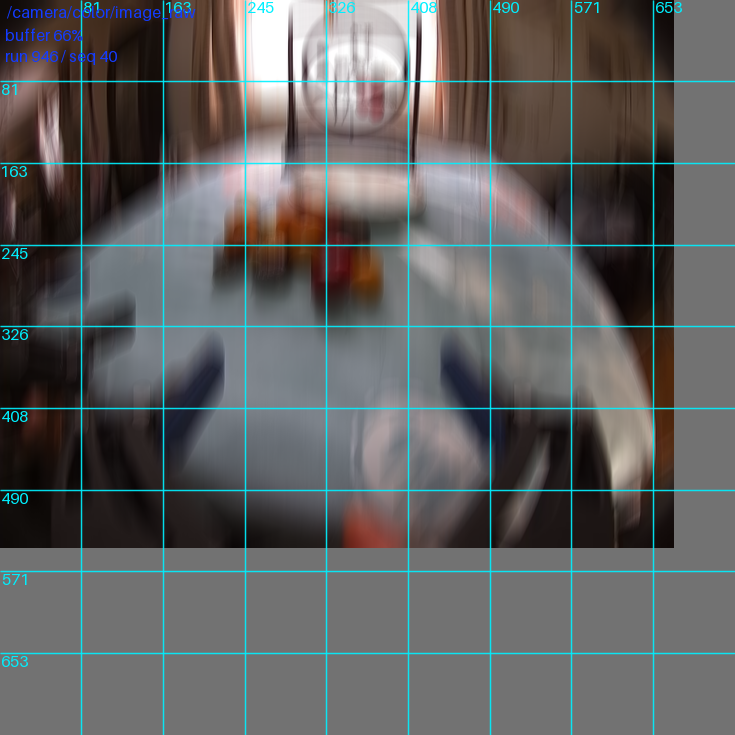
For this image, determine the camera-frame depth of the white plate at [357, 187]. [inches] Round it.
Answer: approx. 19 inches
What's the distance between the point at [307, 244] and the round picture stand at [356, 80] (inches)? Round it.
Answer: approx. 21 inches
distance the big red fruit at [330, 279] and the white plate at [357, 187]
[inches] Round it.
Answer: approx. 12 inches
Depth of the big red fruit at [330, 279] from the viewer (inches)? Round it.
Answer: approx. 10 inches
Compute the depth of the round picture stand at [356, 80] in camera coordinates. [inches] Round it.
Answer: approx. 21 inches
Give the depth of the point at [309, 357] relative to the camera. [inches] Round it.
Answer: approx. 8 inches
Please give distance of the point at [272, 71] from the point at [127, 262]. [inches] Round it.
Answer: approx. 54 inches
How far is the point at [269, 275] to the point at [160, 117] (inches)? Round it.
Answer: approx. 68 inches
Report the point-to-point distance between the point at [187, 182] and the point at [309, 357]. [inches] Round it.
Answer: approx. 23 inches
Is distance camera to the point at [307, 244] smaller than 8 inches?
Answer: no
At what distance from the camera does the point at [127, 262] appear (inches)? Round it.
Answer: approx. 12 inches
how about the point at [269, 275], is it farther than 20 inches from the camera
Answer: no
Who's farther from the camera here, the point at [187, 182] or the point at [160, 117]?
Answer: the point at [160, 117]
